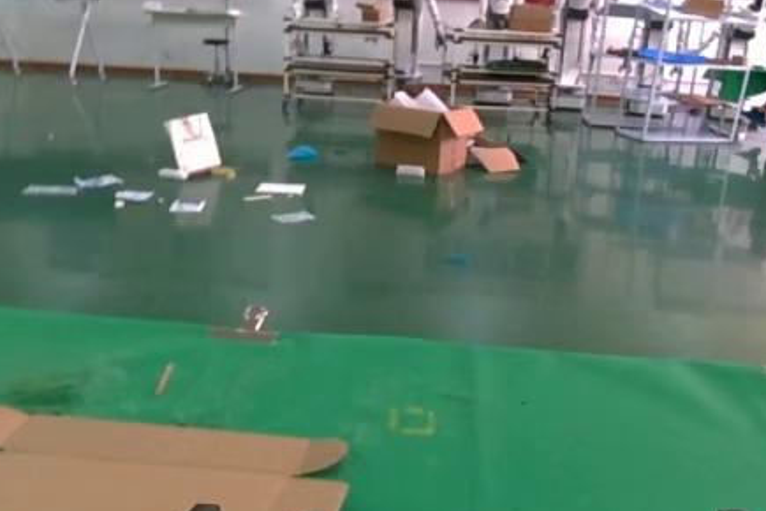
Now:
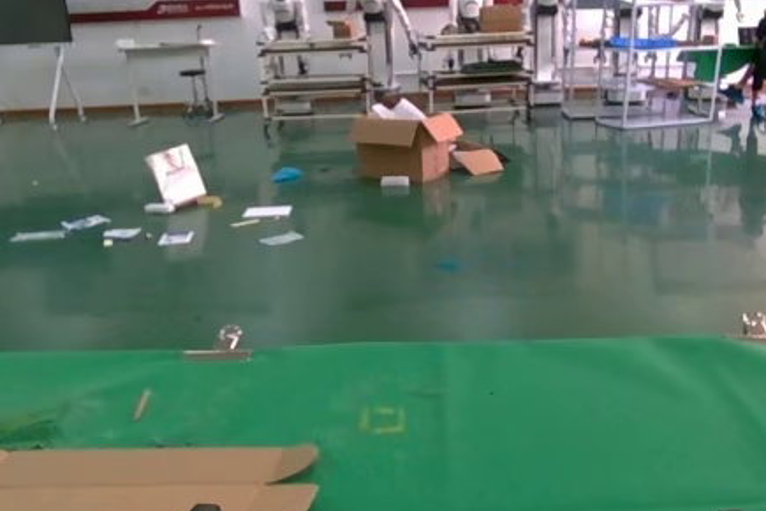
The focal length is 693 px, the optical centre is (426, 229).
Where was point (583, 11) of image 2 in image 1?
[614, 19]
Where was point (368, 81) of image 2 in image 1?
[392, 68]
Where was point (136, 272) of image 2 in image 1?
[144, 236]
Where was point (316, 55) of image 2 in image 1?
[341, 36]
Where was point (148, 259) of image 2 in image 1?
[157, 225]
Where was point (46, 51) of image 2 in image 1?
[73, 6]
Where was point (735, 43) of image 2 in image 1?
[763, 65]
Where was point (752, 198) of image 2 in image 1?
[762, 223]
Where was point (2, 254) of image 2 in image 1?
[12, 205]
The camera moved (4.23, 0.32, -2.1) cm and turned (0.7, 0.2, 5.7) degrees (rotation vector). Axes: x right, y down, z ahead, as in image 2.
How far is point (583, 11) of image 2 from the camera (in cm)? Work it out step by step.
In image 1: (614, 19)
Lens distortion: small
With the camera's turn undone = (614, 19) rotated by (-0.7, -0.2, -5.7) degrees = (589, 11)
Shift in x = 589 - 583 = 6 px, too small to triangulate
Depth by eye: about 625.1 cm
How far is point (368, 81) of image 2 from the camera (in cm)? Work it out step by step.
In image 1: (392, 68)
Lens distortion: small
With the camera's turn undone = (392, 68) rotated by (-0.7, -0.2, -5.7) degrees = (374, 81)
Shift in x = 374 - 368 = 6 px, too small to triangulate
Depth by eye: about 621.9 cm
